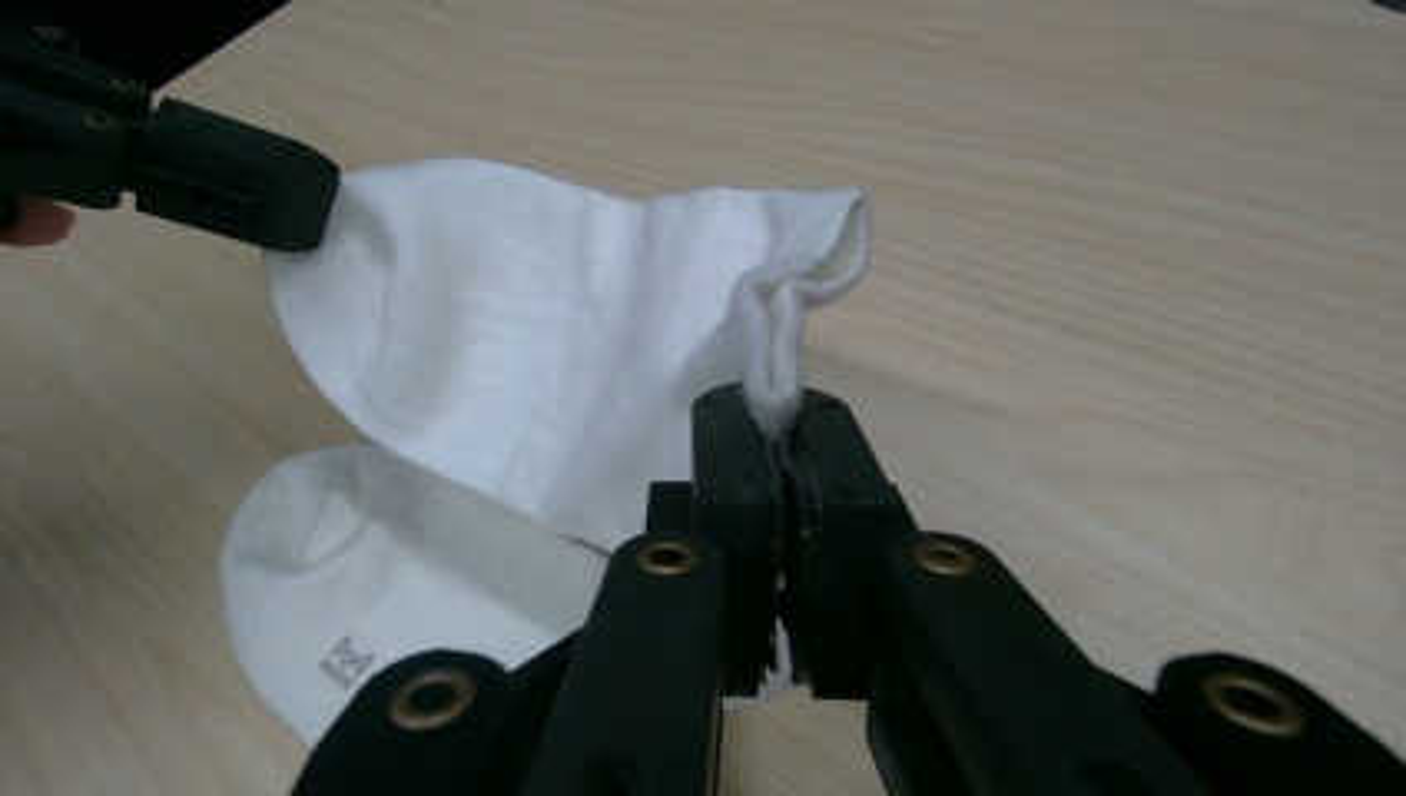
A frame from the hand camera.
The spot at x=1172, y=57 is 0.0 cm above the table.
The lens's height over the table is 18.6 cm.
